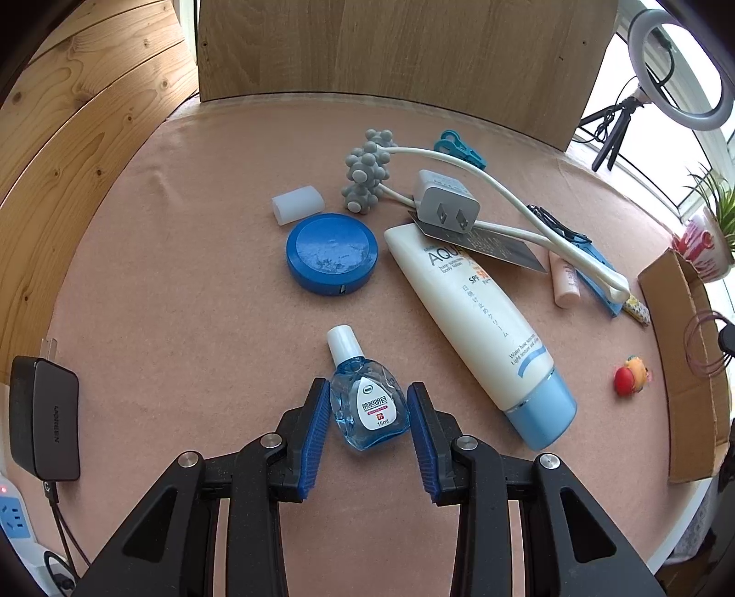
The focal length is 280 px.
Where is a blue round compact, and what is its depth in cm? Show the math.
Location: (330, 249)
Opposite edges: (286, 254), (377, 254)
Span in the image = 377 - 286 = 91 px
Physical span ~ 4.8 cm
Depth = focal length * physical span / span in the image = 280 * 4.8 / 91 = 14.8 cm
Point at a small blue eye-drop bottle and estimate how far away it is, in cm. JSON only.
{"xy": [368, 401], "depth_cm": 11.2}
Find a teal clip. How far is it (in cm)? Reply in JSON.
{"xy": [450, 143], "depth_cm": 21.0}
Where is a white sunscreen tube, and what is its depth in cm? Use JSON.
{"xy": [481, 322], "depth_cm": 12.6}
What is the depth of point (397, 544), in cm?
10.0
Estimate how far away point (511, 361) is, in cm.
11.7
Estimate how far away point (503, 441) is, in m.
0.129
